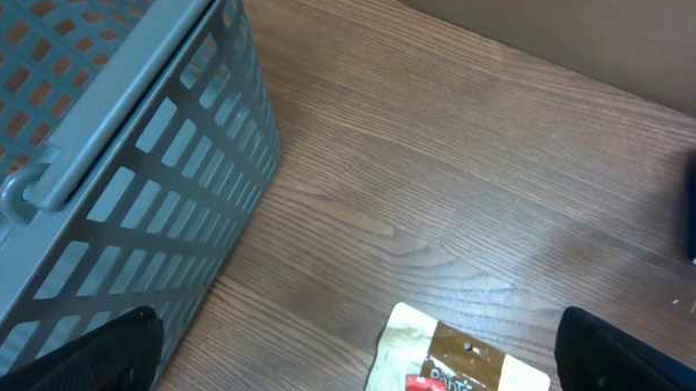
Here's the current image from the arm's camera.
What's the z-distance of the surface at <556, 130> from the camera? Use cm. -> Approximately 40.6 cm
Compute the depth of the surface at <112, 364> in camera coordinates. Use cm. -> Approximately 7.3 cm
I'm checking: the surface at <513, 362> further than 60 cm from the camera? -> No
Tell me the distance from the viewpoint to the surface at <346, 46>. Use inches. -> Approximately 17.6 in
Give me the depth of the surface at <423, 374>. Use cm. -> Approximately 33.5 cm
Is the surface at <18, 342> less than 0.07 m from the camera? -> No
